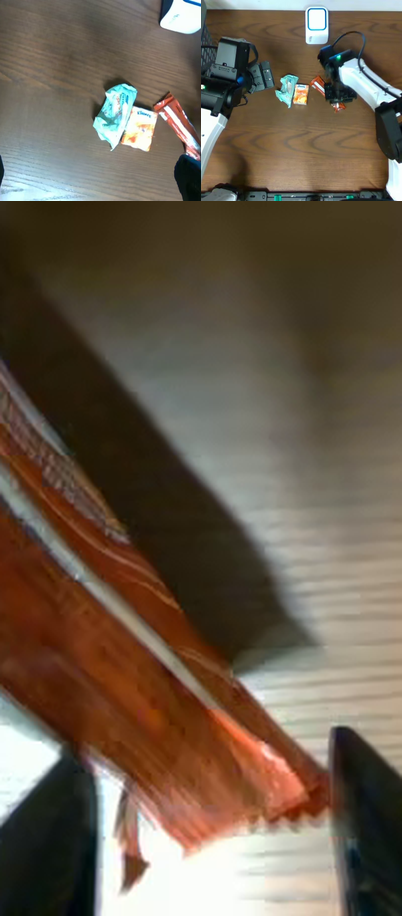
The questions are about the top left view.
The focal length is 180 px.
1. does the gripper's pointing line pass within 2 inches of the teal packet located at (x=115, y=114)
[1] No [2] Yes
1
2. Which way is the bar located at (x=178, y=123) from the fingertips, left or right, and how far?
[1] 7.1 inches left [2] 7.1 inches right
2
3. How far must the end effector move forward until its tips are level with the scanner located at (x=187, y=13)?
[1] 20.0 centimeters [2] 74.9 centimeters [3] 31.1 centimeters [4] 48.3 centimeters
3
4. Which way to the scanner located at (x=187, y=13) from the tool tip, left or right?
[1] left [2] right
2
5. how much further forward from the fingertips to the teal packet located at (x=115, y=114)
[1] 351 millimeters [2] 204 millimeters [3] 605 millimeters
2
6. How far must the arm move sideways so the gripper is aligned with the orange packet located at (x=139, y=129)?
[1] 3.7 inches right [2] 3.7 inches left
1
